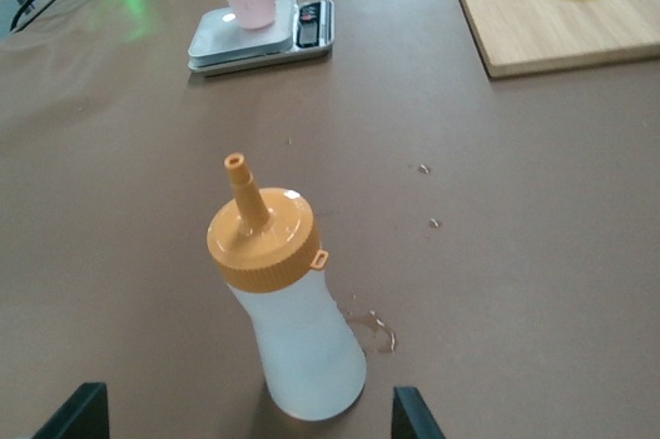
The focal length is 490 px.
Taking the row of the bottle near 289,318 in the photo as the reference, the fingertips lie below it.
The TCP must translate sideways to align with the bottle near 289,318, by 0.5 inches to the right.
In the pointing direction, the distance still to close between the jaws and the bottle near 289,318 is 3.2 inches.
